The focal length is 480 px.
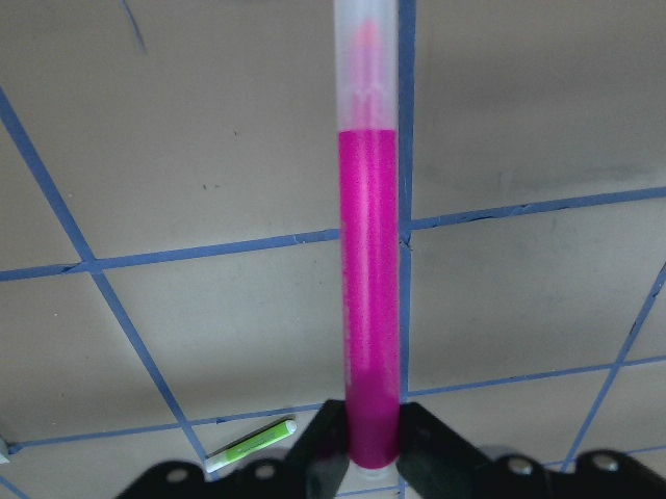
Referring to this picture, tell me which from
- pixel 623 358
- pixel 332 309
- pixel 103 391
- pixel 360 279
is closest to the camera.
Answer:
pixel 360 279

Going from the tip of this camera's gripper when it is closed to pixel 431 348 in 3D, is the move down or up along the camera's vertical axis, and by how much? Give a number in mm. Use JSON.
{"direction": "down", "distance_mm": 41}

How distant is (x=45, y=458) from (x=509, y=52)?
61.8 cm

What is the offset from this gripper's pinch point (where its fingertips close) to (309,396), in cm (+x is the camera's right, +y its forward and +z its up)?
(-3.9, 35.5, -9.9)

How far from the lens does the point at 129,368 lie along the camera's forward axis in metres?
0.454

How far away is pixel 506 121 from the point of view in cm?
32.1

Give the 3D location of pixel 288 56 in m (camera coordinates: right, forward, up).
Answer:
(-0.027, 0.280, 0.112)

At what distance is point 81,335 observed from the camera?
417 mm

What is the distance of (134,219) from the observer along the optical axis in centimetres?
34.4

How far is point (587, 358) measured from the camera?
518mm

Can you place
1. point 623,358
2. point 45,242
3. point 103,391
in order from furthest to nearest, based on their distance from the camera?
point 623,358 → point 103,391 → point 45,242

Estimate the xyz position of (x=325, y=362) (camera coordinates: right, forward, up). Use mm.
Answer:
(-10, 477, -111)

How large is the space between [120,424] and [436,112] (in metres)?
0.451

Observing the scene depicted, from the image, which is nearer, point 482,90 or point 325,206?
point 482,90

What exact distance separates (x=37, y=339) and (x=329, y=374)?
0.266 meters

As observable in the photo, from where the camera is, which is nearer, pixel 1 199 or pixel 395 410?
pixel 395 410

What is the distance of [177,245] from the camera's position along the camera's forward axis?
0.363m

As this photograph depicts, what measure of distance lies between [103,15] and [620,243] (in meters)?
0.413

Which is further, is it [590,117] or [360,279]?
[590,117]

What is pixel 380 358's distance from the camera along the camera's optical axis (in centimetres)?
13.3

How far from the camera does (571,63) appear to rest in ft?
0.982

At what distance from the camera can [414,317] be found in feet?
1.462

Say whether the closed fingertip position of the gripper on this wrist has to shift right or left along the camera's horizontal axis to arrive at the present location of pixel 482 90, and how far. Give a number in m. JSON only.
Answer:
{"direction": "right", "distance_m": 0.081}

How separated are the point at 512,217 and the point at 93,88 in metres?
0.303

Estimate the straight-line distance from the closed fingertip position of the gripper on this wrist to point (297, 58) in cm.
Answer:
21.0

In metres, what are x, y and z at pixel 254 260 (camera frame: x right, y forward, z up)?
(-0.063, 0.381, -0.009)

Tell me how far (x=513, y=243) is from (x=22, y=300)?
39.8 cm
